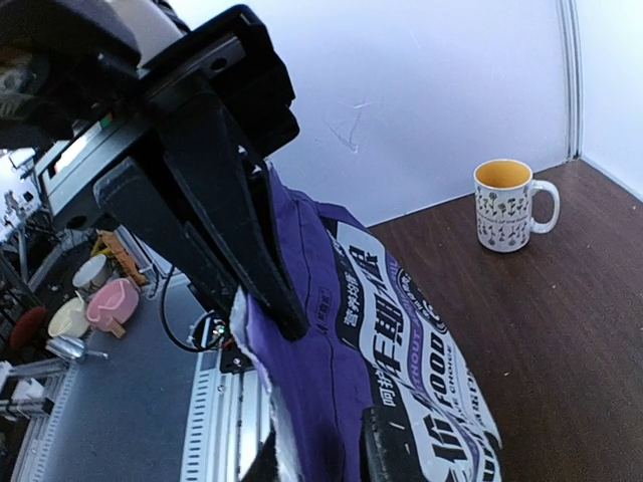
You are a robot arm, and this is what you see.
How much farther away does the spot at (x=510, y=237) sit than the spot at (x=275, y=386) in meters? 0.371 metres
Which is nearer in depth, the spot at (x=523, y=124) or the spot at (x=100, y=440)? the spot at (x=100, y=440)
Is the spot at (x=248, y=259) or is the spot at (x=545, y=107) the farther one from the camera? the spot at (x=545, y=107)
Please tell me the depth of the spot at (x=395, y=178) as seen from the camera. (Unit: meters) 0.655 metres
